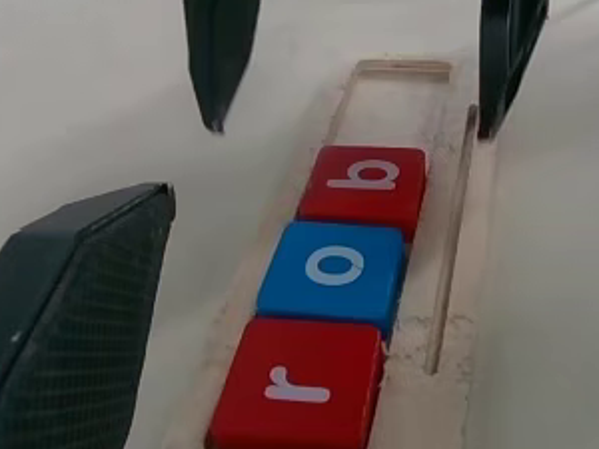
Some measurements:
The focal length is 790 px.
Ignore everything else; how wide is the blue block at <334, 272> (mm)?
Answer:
It measures about 30 millimetres.
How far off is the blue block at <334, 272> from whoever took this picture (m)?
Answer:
0.178 metres, roughly.
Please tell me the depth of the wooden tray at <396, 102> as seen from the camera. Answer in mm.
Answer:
That's 240 millimetres.
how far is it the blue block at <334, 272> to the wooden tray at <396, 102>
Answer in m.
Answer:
0.077 metres
